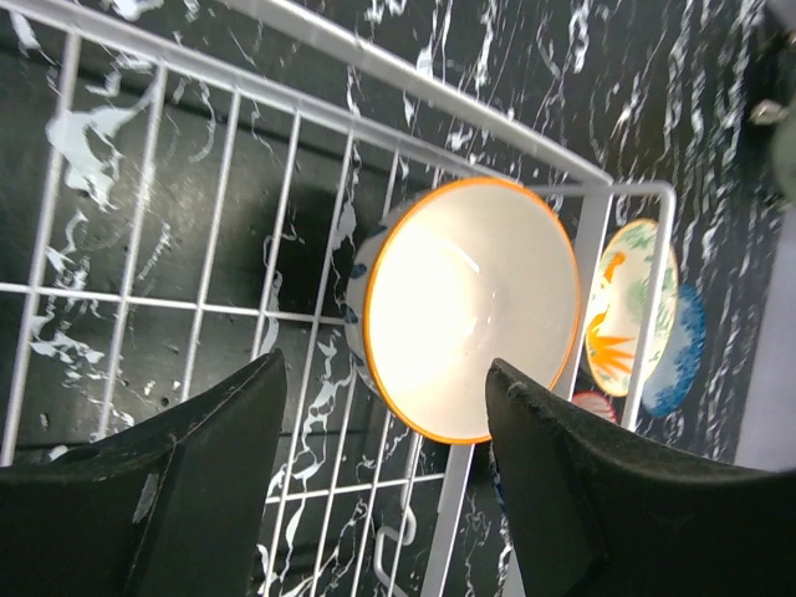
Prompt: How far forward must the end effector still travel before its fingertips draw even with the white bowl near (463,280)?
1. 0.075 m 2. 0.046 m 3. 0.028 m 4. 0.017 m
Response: 1.

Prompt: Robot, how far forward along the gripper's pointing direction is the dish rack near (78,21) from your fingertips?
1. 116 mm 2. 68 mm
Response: 1.

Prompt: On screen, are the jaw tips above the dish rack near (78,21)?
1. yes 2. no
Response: 2.

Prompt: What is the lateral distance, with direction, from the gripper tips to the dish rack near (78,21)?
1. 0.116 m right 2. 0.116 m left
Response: 2.

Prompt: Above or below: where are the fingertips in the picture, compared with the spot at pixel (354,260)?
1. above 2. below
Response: 2.

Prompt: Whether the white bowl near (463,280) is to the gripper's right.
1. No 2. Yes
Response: 2.

